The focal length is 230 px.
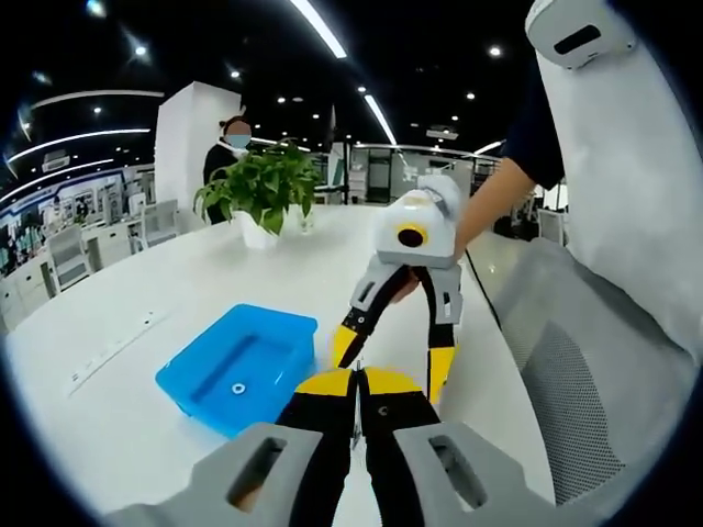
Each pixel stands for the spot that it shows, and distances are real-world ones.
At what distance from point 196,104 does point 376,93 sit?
3.122 metres

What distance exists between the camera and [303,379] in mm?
240

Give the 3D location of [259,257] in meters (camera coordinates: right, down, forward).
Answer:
(-0.274, -0.019, 0.621)

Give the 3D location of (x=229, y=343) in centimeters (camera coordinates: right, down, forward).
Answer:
(-16.5, 10.3, 25.6)

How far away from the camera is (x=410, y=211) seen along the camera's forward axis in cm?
18.7

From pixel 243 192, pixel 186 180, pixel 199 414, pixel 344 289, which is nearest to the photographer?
pixel 199 414

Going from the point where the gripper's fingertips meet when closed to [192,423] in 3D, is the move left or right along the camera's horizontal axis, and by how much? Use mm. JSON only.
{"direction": "left", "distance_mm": 170}

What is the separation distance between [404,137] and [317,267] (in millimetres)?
5874

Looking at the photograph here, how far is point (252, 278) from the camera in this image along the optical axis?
487 mm

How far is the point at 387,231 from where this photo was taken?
0.202m

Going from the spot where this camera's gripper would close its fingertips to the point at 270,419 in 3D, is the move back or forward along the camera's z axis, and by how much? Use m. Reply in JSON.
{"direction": "forward", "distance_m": 0.048}

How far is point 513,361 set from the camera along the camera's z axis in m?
0.247

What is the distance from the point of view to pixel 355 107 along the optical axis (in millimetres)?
4017

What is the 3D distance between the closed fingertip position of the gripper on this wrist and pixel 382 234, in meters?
0.126

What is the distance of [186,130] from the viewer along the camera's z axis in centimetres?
203.2

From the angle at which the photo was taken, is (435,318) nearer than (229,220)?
Yes

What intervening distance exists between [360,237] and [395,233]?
647 mm

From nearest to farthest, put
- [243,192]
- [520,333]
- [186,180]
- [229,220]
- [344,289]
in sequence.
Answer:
[520,333]
[344,289]
[243,192]
[229,220]
[186,180]

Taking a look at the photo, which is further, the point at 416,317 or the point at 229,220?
the point at 229,220

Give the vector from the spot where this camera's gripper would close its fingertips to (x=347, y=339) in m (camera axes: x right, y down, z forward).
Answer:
(-0.011, 0.010, 0.086)

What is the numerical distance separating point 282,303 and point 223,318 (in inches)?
5.88

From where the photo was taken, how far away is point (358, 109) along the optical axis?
412.3cm

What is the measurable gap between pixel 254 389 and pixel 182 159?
3.278 m

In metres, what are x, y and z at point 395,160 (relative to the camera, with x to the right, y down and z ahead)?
(0.998, -2.579, 5.346)

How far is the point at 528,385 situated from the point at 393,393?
297 millimetres

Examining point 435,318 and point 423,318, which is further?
point 423,318

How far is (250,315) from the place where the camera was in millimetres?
283
